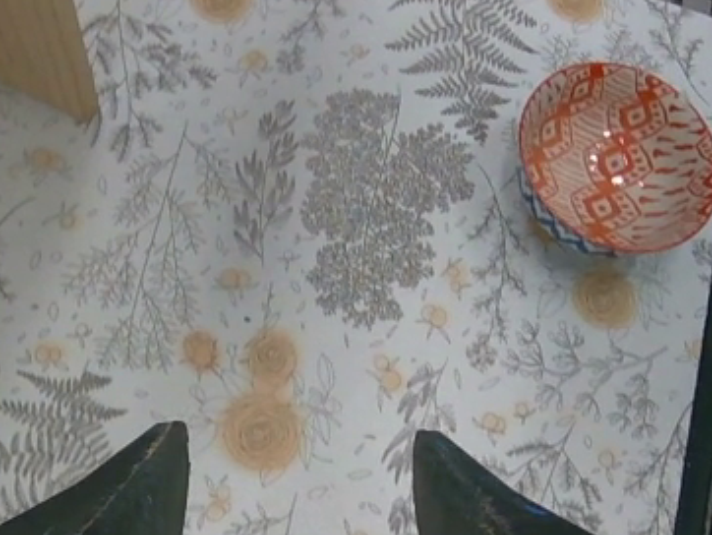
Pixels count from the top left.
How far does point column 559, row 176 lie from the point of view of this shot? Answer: about 48.5 centimetres
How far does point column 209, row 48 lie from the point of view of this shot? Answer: about 48.9 centimetres
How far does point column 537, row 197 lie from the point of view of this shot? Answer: about 42.2 centimetres
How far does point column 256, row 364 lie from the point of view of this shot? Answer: about 41.9 centimetres
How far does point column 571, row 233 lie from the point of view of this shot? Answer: about 42.4 centimetres
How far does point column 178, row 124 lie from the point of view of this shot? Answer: about 46.6 centimetres
